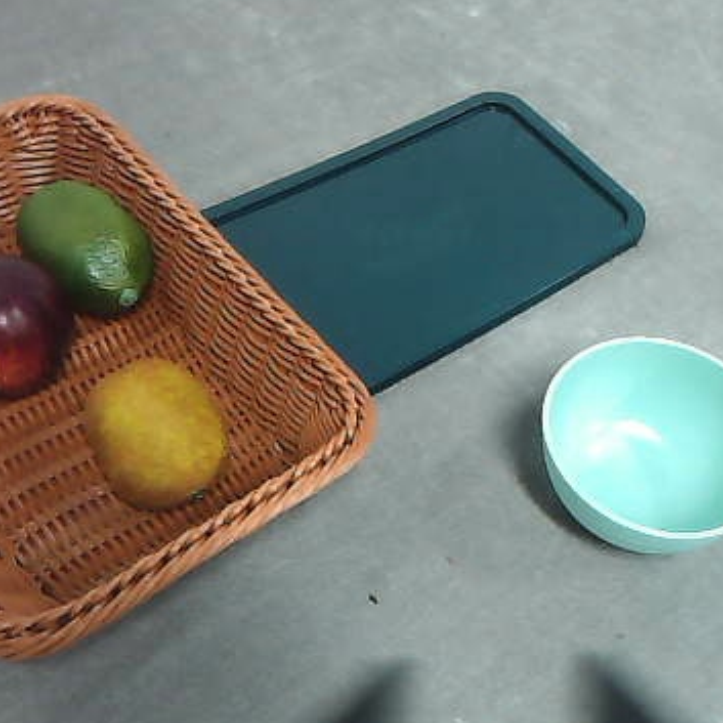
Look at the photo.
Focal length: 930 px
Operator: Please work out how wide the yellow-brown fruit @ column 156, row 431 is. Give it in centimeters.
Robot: 5.7 cm
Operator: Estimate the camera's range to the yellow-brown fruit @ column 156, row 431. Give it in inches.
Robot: 16.4 in
